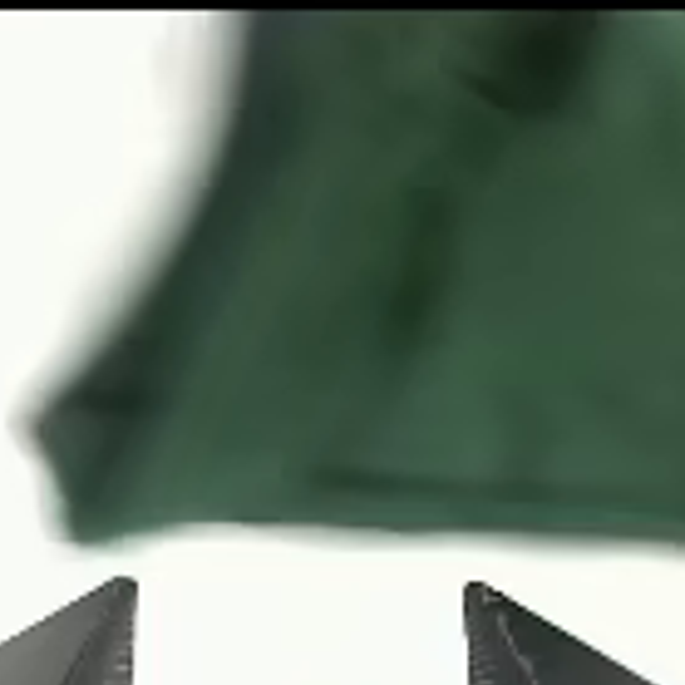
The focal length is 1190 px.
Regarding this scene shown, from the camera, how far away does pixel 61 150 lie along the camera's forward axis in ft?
0.916

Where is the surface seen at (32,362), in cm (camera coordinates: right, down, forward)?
(-7.5, 0.5, 28.6)

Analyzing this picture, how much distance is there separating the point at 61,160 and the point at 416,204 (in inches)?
3.77

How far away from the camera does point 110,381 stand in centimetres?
29.6

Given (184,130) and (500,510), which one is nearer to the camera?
(184,130)

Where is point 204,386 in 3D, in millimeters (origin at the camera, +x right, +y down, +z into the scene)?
(-36, 12, 308)

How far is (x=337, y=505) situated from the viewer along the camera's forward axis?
1.100 ft

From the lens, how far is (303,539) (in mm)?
333

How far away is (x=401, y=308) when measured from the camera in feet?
1.078

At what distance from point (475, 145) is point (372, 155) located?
30 mm

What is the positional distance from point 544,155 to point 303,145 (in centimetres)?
7.1

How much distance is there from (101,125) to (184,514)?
4.04 inches

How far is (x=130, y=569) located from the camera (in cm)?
30.8

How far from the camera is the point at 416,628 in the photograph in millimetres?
359

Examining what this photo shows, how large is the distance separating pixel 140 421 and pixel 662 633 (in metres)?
0.216

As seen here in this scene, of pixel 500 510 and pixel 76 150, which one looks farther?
pixel 500 510

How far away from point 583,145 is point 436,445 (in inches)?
3.70

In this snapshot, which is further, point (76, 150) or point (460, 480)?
point (460, 480)

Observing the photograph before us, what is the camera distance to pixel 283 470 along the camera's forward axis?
0.324m

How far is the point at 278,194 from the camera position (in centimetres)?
30.6

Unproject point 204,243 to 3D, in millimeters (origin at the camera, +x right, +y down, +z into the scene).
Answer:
(-35, -25, 301)
